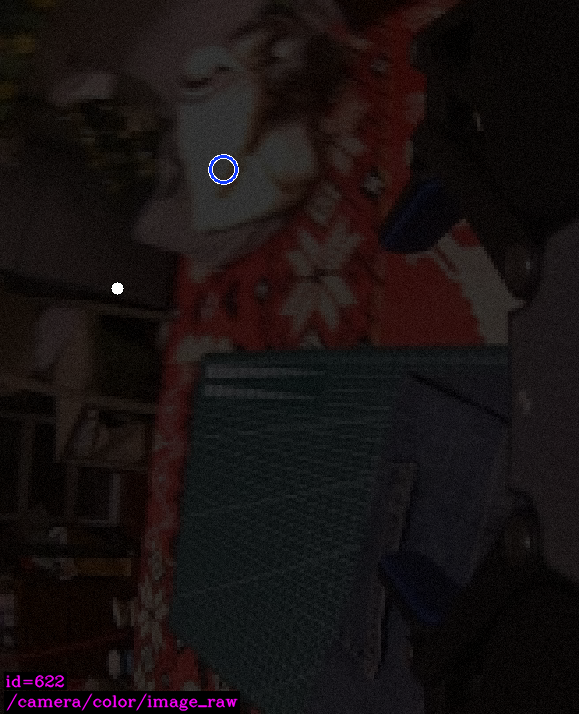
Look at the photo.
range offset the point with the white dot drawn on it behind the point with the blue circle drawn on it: 48.7 in.
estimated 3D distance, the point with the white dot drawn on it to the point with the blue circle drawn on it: 53.8 in.
